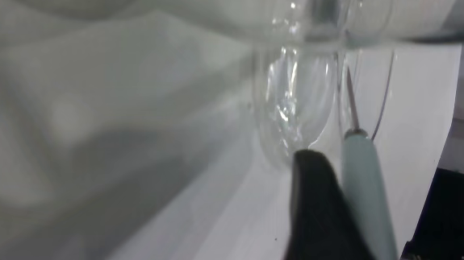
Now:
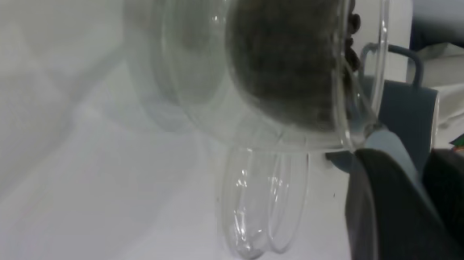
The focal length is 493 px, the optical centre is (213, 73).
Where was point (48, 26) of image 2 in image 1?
out of view
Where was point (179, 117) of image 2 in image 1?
out of view
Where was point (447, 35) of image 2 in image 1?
out of view
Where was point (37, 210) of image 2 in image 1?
out of view
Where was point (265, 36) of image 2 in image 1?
out of view
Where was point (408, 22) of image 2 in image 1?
out of view
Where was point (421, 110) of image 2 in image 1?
out of view
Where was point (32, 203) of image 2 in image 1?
out of view
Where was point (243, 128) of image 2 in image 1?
out of view
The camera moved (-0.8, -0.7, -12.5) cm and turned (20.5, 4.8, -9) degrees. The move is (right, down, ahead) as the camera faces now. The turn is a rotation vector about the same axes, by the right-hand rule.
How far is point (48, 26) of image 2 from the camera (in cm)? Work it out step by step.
Match in image 1: out of view, so can't triangulate
Estimated depth ≈ 16.2 cm
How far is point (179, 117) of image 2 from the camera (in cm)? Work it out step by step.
Match in image 1: out of view, so can't triangulate
Estimated depth ≈ 23.9 cm
